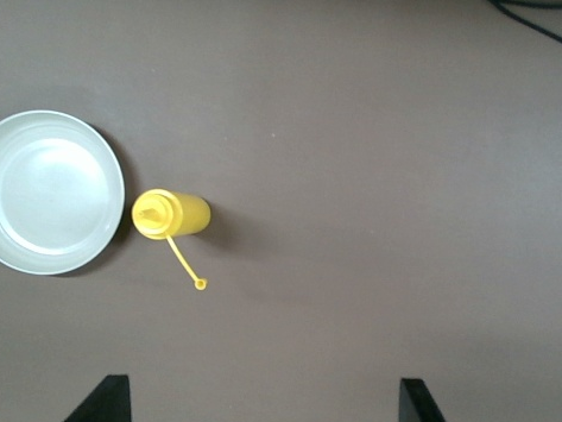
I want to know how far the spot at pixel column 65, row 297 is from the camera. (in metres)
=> 0.587 metres
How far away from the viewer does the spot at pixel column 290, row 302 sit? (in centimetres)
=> 56.9 centimetres
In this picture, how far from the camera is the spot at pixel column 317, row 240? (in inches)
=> 22.3 inches
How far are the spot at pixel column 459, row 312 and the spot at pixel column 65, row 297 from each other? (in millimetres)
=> 493 millimetres
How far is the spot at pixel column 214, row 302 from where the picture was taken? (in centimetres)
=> 57.5 centimetres
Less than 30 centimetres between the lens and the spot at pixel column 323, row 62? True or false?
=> false
